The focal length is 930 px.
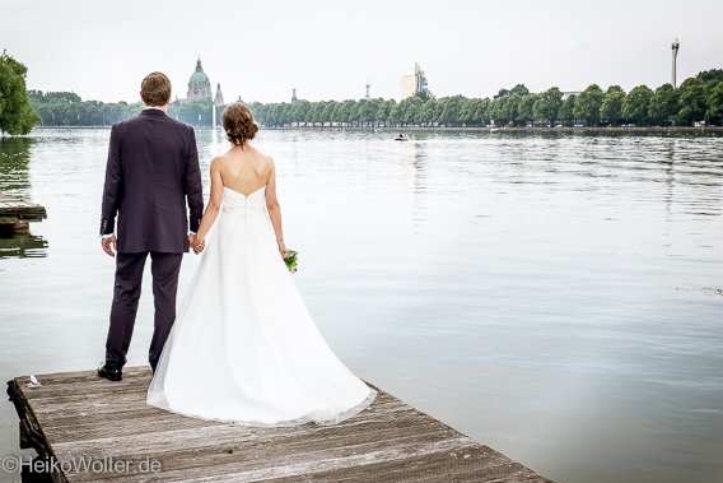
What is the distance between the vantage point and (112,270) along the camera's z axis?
18264mm

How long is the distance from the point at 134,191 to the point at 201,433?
194 cm

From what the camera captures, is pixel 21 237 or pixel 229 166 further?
pixel 21 237

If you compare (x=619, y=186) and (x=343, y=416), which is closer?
(x=343, y=416)

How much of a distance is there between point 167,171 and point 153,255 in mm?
661

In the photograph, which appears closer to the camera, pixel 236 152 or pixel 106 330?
pixel 236 152

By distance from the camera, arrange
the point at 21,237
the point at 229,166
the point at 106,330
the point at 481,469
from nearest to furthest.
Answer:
the point at 481,469 < the point at 229,166 < the point at 106,330 < the point at 21,237

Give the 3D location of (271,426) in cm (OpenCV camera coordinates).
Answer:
(-61, 126, 633)

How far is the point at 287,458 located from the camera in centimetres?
571

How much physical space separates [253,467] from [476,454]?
1.39 m

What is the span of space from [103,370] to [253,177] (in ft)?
6.81

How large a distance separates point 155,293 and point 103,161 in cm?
6601

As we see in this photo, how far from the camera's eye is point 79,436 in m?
6.05

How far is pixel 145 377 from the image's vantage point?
7.55 m

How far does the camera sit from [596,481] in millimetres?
7653

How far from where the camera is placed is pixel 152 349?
7.27 m

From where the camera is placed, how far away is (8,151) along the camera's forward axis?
258ft

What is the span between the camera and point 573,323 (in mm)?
13379

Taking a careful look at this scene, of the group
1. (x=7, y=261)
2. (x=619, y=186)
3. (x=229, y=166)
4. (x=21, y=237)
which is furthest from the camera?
(x=619, y=186)

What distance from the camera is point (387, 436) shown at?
6.15 meters

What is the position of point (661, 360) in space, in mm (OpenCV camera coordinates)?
(3657, 1444, 11355)

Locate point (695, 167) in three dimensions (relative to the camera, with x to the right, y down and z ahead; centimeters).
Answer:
(2048, -453, 5708)

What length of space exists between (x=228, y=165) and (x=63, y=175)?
4642 centimetres
